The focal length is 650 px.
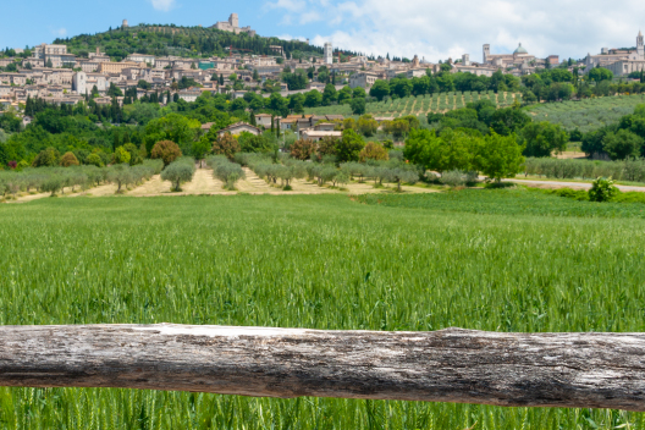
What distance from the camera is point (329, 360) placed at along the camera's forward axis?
166cm

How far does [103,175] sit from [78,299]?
6567cm

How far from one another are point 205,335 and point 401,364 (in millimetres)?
498

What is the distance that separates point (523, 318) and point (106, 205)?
1543 inches

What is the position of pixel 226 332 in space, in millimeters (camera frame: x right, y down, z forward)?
(-262, 310, 1686)

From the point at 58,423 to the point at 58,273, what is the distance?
565cm

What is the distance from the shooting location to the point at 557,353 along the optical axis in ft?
5.60

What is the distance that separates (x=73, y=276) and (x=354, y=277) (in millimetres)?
3501

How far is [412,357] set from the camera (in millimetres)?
1683

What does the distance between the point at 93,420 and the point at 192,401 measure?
53 cm

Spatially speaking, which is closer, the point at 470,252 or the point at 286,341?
the point at 286,341

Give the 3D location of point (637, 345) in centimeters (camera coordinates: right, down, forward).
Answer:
(74, 31, 174)

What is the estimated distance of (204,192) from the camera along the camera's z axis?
210 feet

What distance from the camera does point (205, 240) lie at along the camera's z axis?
43.9ft

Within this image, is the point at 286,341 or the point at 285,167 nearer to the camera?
the point at 286,341

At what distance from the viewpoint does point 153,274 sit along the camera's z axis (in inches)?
315

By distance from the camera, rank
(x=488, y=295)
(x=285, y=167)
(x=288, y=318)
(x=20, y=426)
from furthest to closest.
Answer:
(x=285, y=167)
(x=488, y=295)
(x=288, y=318)
(x=20, y=426)

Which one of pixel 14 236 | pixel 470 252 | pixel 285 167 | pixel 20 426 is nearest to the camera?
pixel 20 426

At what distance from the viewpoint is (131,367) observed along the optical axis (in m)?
1.64

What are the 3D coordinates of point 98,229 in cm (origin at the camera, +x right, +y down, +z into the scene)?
(-612, 40, 1675)

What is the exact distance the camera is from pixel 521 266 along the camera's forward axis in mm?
9422

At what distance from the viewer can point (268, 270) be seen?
28.6 ft

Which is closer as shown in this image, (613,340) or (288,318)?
(613,340)
